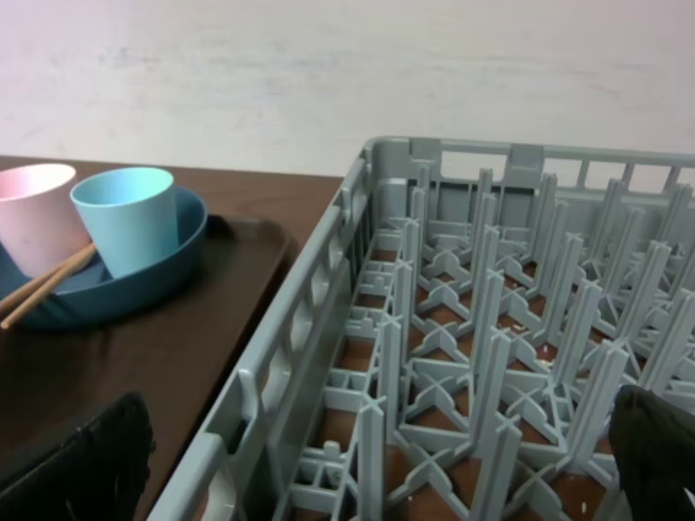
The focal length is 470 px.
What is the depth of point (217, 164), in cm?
64.4
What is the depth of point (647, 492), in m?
0.078
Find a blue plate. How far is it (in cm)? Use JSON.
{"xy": [94, 297], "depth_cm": 33.3}
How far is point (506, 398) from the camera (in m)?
0.289
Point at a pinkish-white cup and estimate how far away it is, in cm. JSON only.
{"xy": [20, 197], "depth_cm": 35.6}
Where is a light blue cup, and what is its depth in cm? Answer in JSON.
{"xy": [136, 185], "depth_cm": 40.1}
